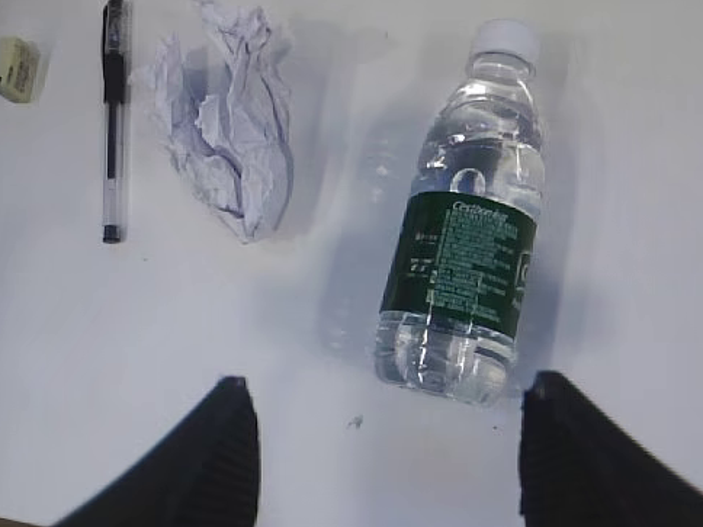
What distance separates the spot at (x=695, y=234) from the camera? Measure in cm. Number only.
32.8
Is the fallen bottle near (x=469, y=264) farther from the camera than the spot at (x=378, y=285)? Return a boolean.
false
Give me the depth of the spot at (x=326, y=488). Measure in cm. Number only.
34.1
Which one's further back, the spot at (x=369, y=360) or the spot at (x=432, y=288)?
spot at (x=369, y=360)
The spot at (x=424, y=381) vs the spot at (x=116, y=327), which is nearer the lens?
spot at (x=424, y=381)
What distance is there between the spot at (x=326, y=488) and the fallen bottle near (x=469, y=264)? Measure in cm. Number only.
13.2
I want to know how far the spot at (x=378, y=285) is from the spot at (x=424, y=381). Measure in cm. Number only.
8.1
